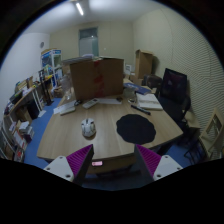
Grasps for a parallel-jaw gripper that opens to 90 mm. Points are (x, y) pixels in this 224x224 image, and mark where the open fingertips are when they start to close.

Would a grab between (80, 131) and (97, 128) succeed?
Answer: Yes

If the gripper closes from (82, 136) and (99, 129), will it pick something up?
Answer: No

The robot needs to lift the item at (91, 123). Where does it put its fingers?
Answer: [[80, 129], [97, 126]]

